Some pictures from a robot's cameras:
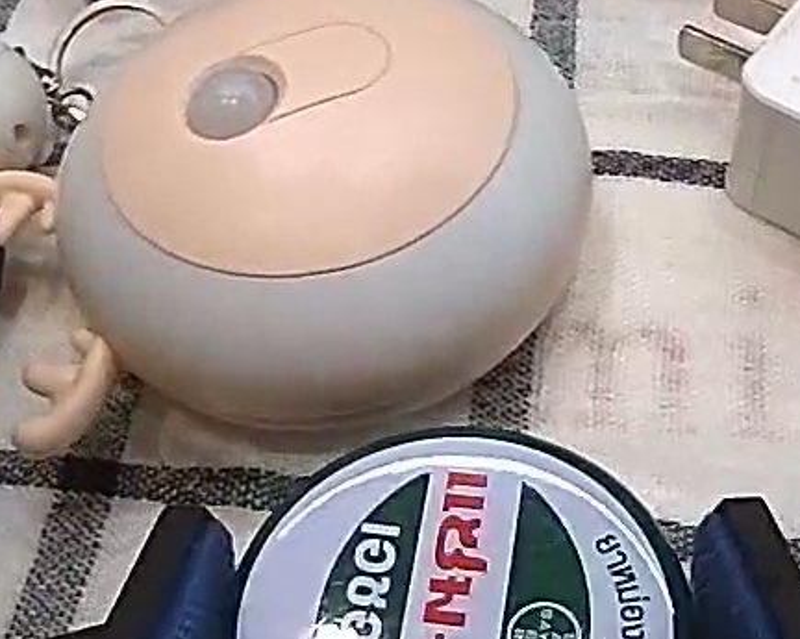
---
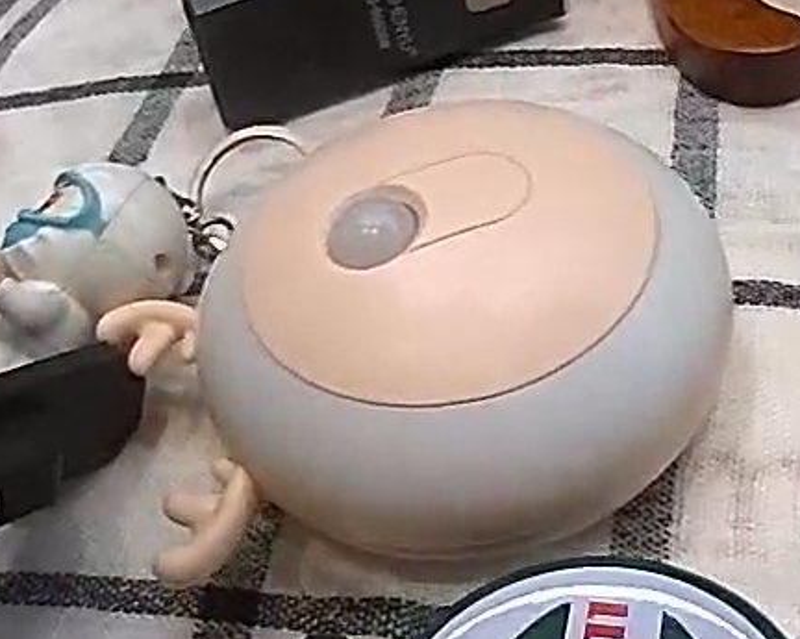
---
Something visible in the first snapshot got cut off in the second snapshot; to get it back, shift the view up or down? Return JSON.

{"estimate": "down"}

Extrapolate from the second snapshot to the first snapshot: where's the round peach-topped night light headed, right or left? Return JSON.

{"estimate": "left"}

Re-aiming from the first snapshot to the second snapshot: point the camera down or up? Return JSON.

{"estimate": "up"}

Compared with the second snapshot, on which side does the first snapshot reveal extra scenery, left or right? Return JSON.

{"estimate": "right"}

